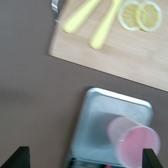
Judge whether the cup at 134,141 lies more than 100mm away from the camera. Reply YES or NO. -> YES
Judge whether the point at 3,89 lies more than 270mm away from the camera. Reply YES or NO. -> YES
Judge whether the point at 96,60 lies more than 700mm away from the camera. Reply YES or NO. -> NO
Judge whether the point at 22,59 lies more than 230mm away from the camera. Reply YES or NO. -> YES
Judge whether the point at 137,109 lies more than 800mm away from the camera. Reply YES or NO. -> NO
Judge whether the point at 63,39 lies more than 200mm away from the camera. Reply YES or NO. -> YES
